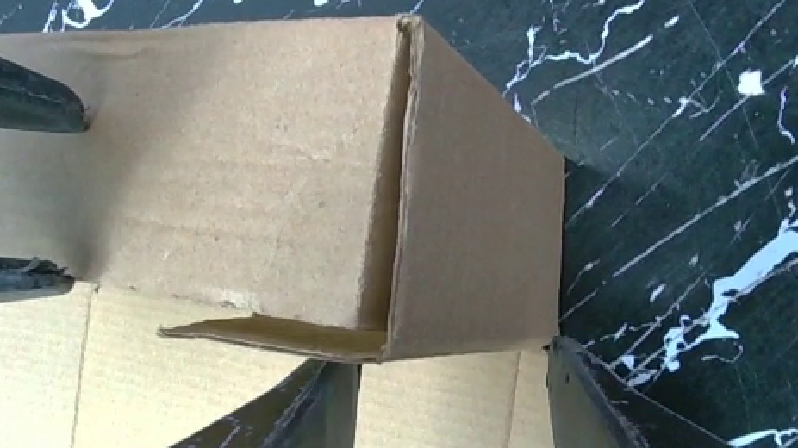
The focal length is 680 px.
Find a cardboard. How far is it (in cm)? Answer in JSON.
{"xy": [324, 176], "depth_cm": 10.7}
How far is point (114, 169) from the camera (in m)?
0.126
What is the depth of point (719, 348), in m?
0.168
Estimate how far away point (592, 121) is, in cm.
18.3
